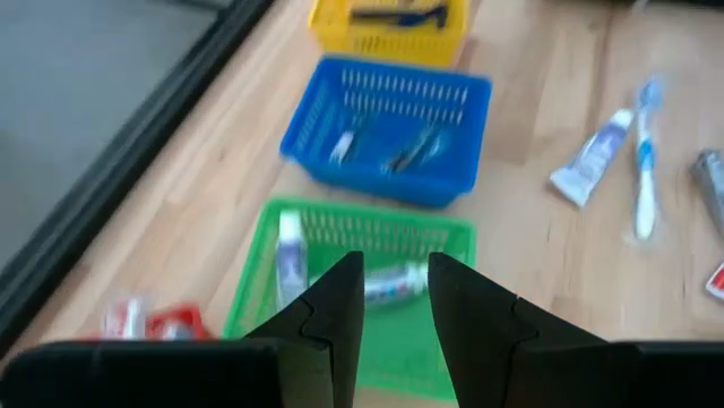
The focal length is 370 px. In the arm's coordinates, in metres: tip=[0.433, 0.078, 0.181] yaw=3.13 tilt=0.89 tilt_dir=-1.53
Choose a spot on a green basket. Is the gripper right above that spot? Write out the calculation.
Green basket: pixel (390, 336)
Where the gripper would land: (397, 363)
Gap right in the picture: about -0.005 m
Gap up in the picture: about 0.019 m
Picture right, in the arm's axes = (cos(yaw), sin(yaw)) = (cos(3.13), sin(3.13)) = (-1.000, 0.012)
Picture up, in the arm's axes = (-sin(yaw), cos(yaw)) = (-0.012, -1.000)
Move = gap right * picture right + gap up * picture up = -0.005 * (-1.000, 0.012) + 0.019 * (-0.012, -1.000) = (0.005, -0.019) m
Goal = tip + move = (0.433, 0.078) + (0.005, -0.019) = (0.438, 0.059) m
Distance to move = sqrt(0.005^2 + (-0.019)^2) = 0.01965 m
Lined up (within 0.02 m)? 0.01965 < 0.02, so yes
